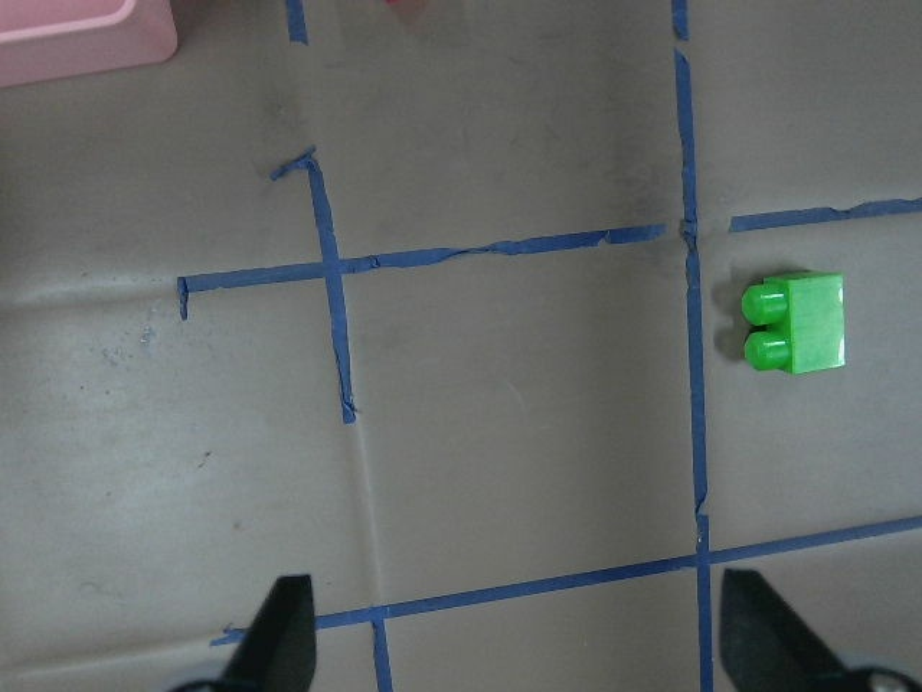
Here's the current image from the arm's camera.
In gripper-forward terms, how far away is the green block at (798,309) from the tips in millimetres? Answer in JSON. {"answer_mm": 280}
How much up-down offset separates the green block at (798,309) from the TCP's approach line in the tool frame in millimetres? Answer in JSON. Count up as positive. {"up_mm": 51}
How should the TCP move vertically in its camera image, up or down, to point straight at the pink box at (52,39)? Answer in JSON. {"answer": "up"}
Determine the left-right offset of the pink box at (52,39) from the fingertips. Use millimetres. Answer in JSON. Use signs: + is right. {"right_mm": -195}
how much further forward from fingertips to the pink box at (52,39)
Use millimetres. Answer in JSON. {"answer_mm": 155}
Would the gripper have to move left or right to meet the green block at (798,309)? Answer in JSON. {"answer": "right"}
